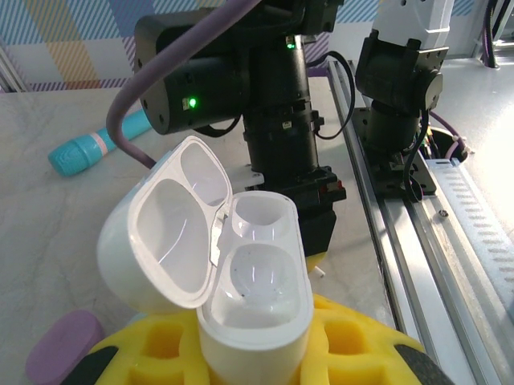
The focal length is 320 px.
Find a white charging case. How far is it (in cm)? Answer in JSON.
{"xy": [259, 282], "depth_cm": 6.7}
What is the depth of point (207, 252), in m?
0.066
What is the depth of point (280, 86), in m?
0.225
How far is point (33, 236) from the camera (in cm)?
37.4
